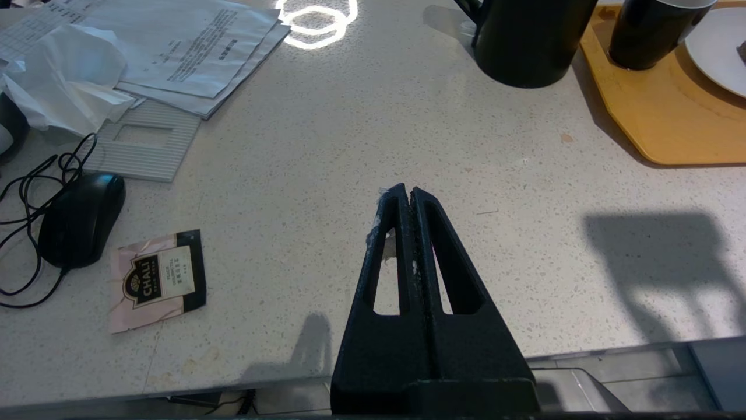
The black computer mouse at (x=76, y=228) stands 1.1 inches high.
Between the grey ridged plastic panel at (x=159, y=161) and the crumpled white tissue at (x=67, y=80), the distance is 7.1 inches.
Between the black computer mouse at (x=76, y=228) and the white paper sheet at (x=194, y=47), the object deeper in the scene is the white paper sheet.
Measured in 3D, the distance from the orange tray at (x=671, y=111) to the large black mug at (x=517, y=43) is 8.5 inches.
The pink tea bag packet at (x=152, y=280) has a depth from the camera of 14.9 inches.
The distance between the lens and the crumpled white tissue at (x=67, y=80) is 19.0 inches.
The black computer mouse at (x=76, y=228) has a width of 2.6 inches.
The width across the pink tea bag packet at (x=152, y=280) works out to 3.6 inches.
